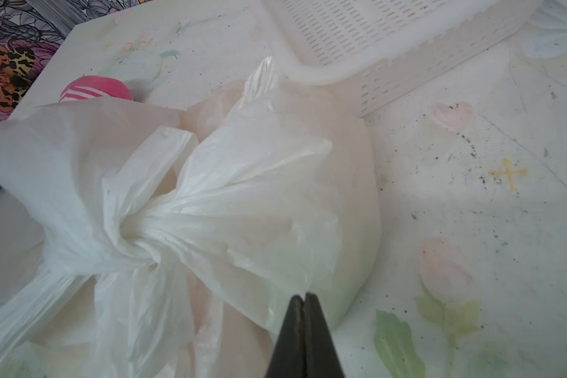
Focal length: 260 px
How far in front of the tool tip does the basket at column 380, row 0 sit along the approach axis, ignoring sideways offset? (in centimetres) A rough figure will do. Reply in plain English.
In the pointing direction, the distance still to close between the jaws and the basket at column 380, row 0 is 32 centimetres.
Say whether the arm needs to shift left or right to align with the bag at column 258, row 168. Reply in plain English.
The bag at column 258, row 168 is positioned to the gripper's left.
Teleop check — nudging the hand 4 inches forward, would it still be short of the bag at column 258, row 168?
No.
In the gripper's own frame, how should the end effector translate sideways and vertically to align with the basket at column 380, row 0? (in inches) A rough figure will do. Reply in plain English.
The in-plane displacement from the gripper axis to the basket at column 380, row 0 amounts to 4 inches to the right and 4 inches up.
